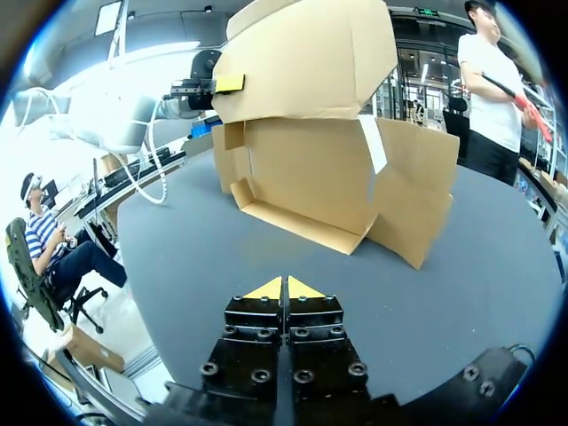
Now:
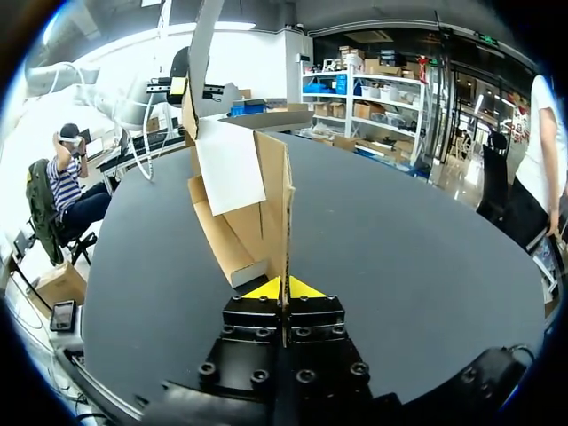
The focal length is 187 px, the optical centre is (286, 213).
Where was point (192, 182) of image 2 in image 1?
[235, 186]
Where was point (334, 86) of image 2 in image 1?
hidden
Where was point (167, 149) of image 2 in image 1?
[143, 181]
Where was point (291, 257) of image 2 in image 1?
[370, 219]
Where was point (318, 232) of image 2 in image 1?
hidden
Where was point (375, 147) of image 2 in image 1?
hidden
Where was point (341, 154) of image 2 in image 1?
hidden
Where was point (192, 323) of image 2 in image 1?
[344, 296]
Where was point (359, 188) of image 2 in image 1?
hidden
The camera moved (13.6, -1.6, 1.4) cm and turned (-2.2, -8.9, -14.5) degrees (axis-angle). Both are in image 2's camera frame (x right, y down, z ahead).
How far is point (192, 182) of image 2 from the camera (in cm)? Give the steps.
Match in image 1: (235, 186)
Lens distortion: too large to triangulate
Depth ≈ 28.3 cm
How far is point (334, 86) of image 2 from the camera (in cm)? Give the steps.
Match in image 1: hidden, so can't triangulate
Depth ≈ 252.6 cm
